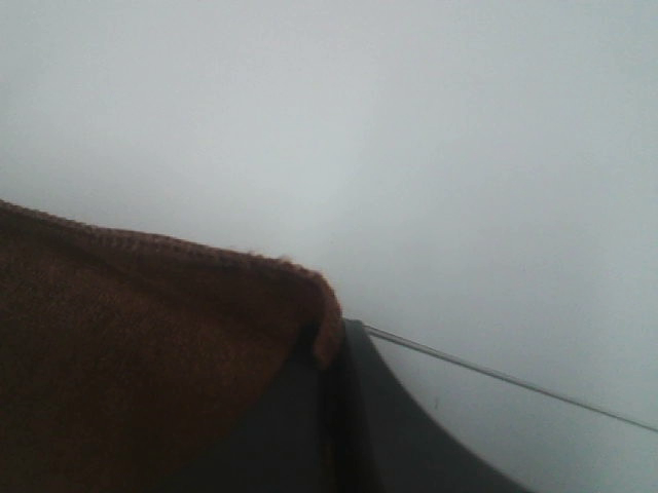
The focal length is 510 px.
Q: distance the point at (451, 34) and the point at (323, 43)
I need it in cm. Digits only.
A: 8.0
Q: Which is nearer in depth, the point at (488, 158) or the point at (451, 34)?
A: point at (488, 158)
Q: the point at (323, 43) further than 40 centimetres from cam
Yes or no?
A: no
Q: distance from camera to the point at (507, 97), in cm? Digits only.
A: 29.1
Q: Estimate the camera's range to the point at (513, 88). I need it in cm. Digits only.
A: 29.5
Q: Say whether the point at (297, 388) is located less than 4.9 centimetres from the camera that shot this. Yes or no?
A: no
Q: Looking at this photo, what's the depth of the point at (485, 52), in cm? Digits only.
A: 31.0
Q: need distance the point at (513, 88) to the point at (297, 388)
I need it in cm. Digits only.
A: 25.9
